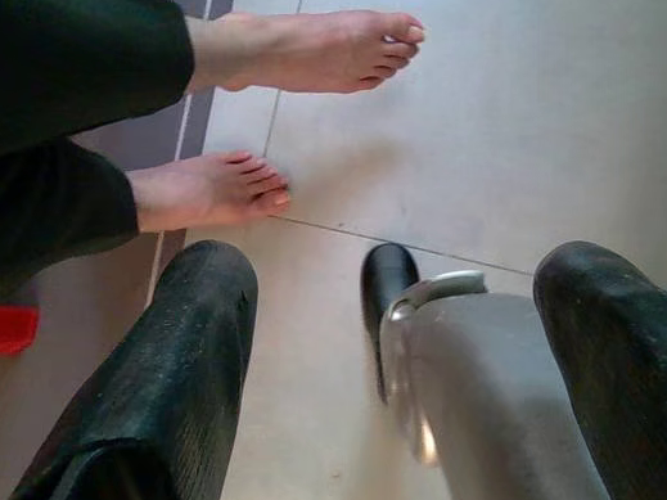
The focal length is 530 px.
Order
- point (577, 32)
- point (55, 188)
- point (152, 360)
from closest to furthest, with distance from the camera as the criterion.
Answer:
point (152, 360)
point (55, 188)
point (577, 32)

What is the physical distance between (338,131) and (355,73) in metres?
0.13

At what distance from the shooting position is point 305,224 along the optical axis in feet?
2.09

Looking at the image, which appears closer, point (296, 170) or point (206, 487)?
point (206, 487)

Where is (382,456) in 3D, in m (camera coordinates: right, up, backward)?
(0.061, -0.257, -0.633)

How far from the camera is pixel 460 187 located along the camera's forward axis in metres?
0.63

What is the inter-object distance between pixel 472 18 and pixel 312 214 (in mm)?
312

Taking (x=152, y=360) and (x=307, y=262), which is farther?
(x=307, y=262)

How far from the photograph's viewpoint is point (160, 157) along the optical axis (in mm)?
635

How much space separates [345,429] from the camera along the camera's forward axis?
63.5cm

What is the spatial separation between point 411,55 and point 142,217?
0.33 meters

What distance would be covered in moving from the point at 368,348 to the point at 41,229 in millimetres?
407

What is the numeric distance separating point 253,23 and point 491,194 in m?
0.35

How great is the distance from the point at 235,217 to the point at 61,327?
25.4 cm

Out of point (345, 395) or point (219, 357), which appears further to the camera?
point (345, 395)

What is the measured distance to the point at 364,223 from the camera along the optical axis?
2.082ft

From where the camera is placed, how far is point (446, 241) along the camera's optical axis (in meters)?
0.63

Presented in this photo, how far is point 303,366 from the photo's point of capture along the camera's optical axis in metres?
0.64

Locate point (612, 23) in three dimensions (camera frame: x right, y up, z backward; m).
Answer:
(0.347, 0.281, -0.610)

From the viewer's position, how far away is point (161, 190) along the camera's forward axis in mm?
575

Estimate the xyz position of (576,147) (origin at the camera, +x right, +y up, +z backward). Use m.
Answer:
(0.301, 0.127, -0.615)

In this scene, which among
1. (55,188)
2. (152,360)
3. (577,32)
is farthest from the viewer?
(577,32)

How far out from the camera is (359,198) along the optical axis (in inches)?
24.99
